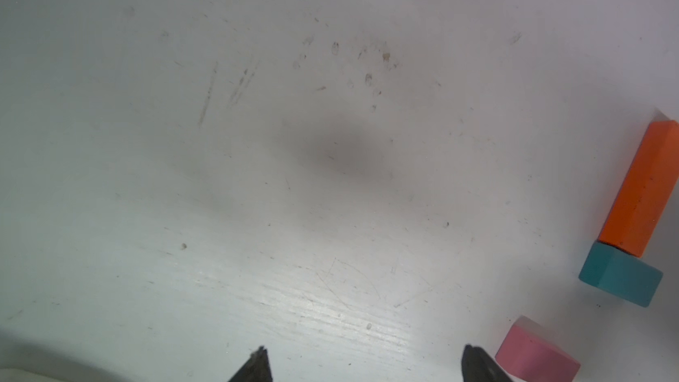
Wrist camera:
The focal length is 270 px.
For a two-finger grasp, how wide is the pink block at 528,356? 0.031 metres.
length the pink block at 528,356 please 0.059 metres.
Distance, the long orange block at 667,143 to the short teal block at 616,272? 0.090 metres.
